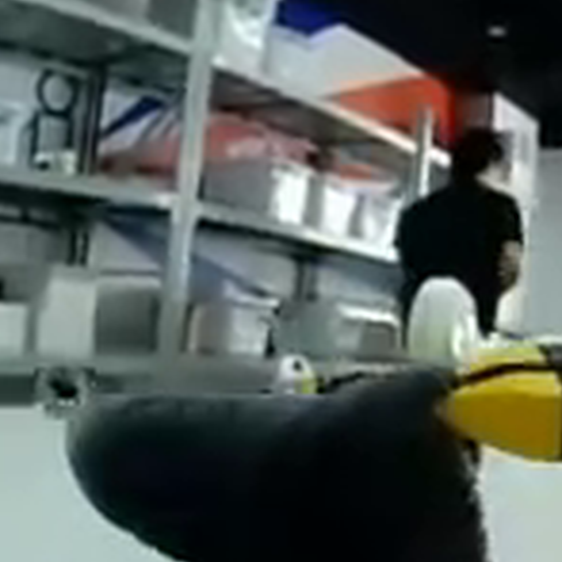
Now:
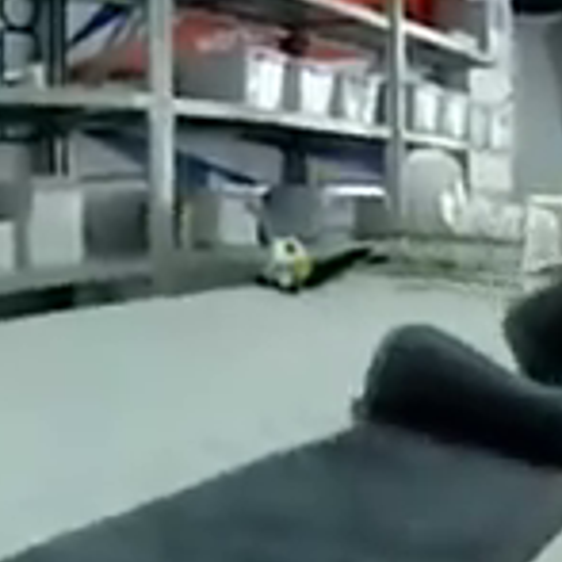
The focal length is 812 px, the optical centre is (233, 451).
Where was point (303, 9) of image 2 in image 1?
[333, 126]
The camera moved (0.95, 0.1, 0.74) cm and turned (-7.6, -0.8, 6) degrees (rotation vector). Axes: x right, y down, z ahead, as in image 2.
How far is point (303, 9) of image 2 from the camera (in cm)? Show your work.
Match in image 1: (333, 126)
Lens distortion: too large to triangulate
Depth ≈ 328.5 cm
